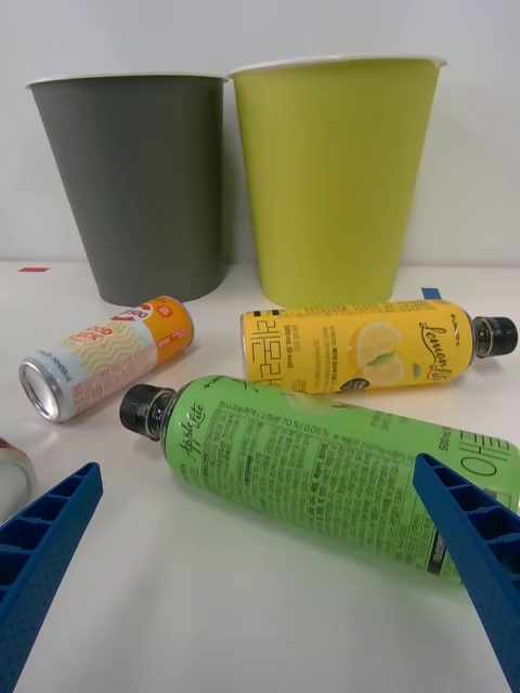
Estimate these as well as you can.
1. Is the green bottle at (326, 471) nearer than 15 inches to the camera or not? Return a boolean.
True
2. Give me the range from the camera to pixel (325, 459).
185 millimetres or so.
